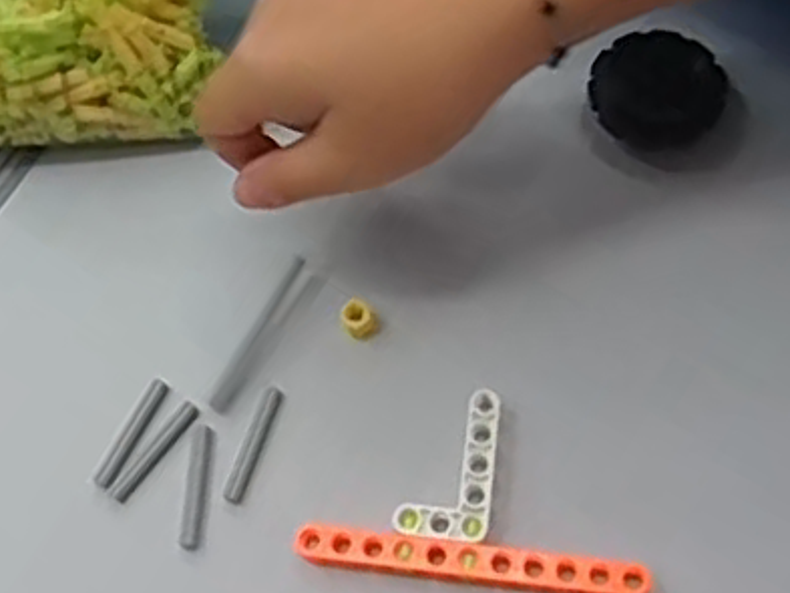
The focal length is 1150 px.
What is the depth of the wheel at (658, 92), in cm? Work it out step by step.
Edge pixels: (586, 92), (731, 92)
Real size ≈ 5.4 cm
Size in the image = 731 - 586 = 145 px
Distance from the camera = focal length × real size / size in the image = 1150 × 5.4 / 145 = 42.8 cm
